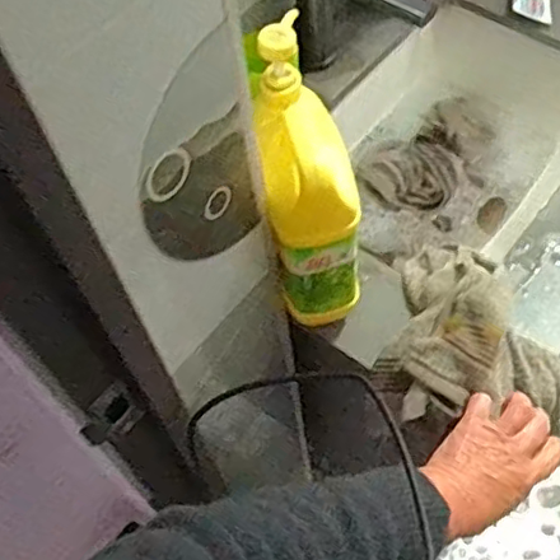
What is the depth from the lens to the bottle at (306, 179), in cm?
62.6
